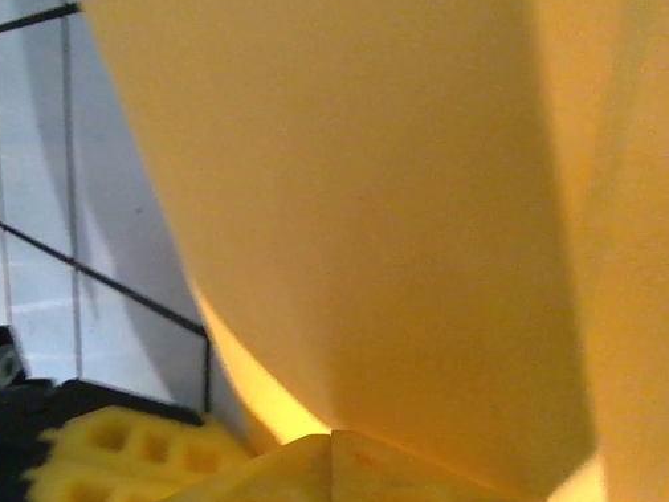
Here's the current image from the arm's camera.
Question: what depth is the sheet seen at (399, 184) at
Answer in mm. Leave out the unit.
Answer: 104

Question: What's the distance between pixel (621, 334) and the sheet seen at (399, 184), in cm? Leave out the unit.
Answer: 4.7

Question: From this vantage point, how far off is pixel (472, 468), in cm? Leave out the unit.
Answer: 10.1

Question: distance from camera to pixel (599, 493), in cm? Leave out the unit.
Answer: 8.3

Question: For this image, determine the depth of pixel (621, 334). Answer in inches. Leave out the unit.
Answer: 3.1

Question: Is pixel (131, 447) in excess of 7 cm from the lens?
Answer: yes

